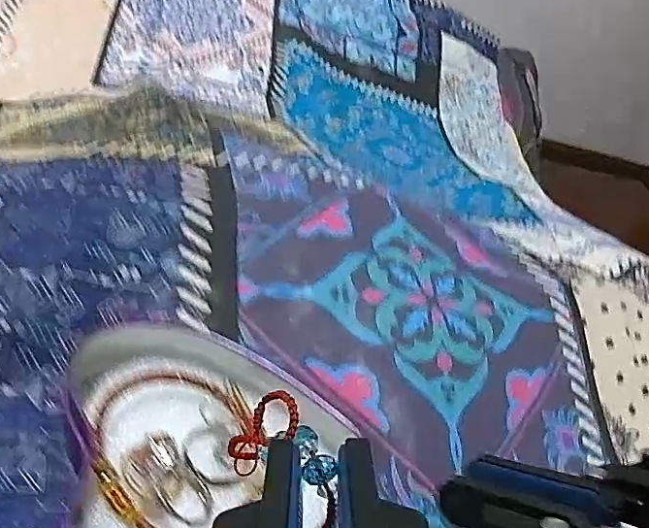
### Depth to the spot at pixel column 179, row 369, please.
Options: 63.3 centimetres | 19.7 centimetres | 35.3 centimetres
19.7 centimetres

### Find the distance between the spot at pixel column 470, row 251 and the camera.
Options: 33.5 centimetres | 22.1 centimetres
33.5 centimetres

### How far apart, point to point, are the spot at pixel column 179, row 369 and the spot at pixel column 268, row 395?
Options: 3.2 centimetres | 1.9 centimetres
3.2 centimetres

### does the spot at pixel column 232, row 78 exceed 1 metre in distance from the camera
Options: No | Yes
No

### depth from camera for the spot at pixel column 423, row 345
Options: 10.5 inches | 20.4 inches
10.5 inches

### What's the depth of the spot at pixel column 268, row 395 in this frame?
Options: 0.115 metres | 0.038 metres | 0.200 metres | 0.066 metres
0.200 metres

